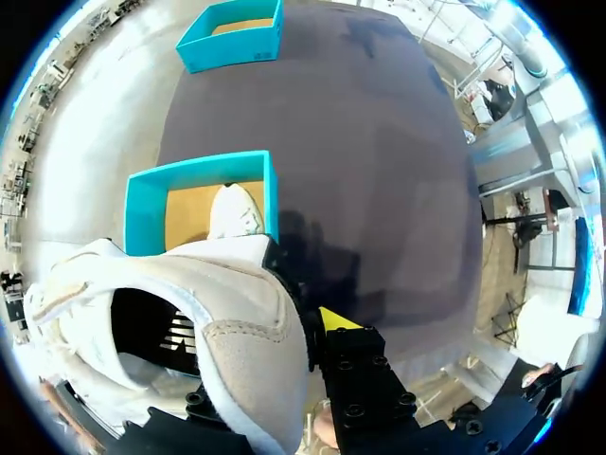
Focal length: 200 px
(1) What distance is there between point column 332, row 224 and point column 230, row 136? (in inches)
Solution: 12.9 inches.
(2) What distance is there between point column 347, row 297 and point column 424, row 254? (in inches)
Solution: 9.1 inches.
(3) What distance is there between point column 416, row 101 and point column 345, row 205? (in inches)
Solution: 17.6 inches.
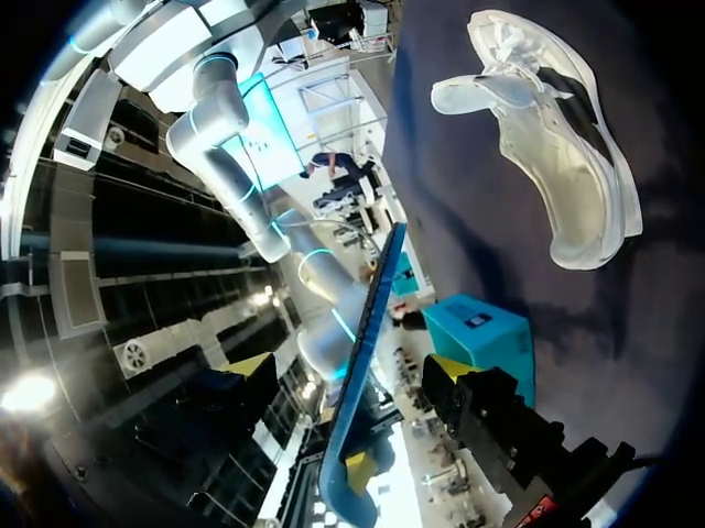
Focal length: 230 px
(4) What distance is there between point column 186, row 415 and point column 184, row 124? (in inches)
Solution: 20.4 inches.
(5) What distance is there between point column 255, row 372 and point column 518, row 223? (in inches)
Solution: 15.8 inches.
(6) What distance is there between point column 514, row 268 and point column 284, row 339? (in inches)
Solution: 299.6 inches.
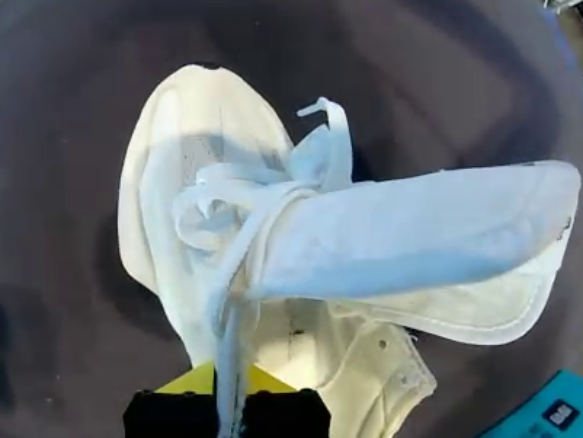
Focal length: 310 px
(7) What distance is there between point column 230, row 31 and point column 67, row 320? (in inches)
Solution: 10.6 inches.
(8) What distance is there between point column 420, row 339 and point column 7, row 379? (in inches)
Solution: 15.6 inches.
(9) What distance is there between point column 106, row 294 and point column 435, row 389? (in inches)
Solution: 12.5 inches.
